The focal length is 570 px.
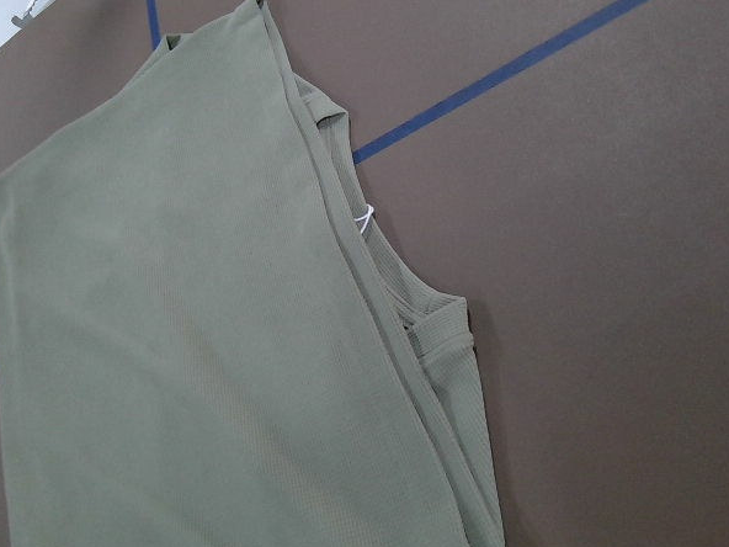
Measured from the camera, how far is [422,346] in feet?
0.999

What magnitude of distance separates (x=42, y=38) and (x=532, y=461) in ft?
2.140

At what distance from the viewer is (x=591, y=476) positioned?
252 mm

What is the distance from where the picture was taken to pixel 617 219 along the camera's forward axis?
27.9cm

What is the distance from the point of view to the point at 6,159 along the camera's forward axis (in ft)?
1.876

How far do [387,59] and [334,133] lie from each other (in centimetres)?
6.1

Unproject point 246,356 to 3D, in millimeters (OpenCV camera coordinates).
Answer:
(-73, 52, 355)

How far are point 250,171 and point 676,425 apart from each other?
298mm

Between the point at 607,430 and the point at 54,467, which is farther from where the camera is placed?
the point at 54,467

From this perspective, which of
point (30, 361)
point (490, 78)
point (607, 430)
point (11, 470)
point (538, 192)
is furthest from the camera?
point (30, 361)

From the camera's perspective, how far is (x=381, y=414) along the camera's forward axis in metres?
0.304

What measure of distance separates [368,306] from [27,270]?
33.6 cm

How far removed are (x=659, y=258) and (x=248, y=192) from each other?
259mm

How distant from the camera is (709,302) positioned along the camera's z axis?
0.824 feet

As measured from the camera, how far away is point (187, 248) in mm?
407

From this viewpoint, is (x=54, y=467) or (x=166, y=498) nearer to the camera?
(x=166, y=498)

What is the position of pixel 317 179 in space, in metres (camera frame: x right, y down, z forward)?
(-0.031, -0.061, 0.365)

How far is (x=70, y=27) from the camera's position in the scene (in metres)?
0.594

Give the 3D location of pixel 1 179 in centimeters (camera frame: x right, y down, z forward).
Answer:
(-35.6, -9.3, 55.5)

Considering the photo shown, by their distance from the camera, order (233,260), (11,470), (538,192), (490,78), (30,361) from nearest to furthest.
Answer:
1. (538,192)
2. (490,78)
3. (233,260)
4. (11,470)
5. (30,361)

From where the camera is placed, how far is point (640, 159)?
0.283 meters

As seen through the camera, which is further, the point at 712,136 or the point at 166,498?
the point at 166,498

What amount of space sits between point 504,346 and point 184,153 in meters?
0.293
